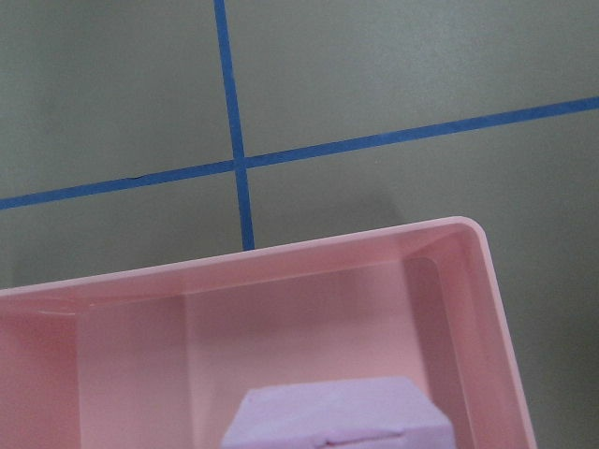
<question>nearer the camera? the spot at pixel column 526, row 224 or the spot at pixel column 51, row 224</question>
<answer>spot at pixel column 526, row 224</answer>
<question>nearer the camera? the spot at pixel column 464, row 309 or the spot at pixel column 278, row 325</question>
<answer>spot at pixel column 464, row 309</answer>
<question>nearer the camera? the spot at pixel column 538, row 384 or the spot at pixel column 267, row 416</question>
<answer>spot at pixel column 267, row 416</answer>
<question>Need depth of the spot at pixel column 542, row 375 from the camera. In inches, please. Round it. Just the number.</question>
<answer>13</answer>
